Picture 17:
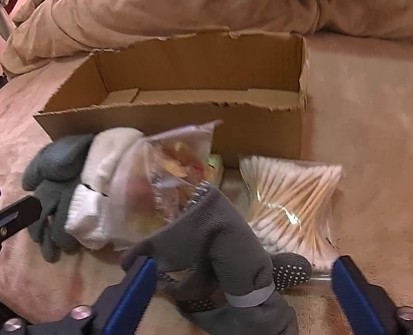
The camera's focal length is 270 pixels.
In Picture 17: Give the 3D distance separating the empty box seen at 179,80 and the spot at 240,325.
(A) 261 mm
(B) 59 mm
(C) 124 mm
A

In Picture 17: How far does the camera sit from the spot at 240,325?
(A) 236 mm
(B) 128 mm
B

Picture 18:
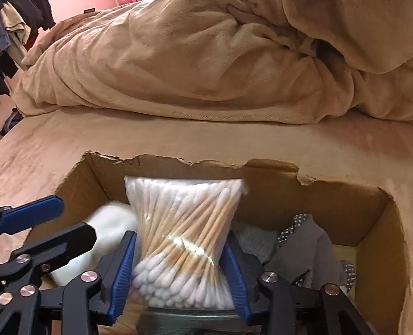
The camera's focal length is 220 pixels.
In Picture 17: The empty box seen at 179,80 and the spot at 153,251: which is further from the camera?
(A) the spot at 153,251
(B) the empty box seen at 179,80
B

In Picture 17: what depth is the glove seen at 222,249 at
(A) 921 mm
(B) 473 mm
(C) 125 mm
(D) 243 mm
C

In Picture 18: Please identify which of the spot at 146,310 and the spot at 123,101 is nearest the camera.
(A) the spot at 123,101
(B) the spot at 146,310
B

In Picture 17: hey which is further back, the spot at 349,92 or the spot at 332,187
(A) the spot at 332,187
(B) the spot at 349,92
B

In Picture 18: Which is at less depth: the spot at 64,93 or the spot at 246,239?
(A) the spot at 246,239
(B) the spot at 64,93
A

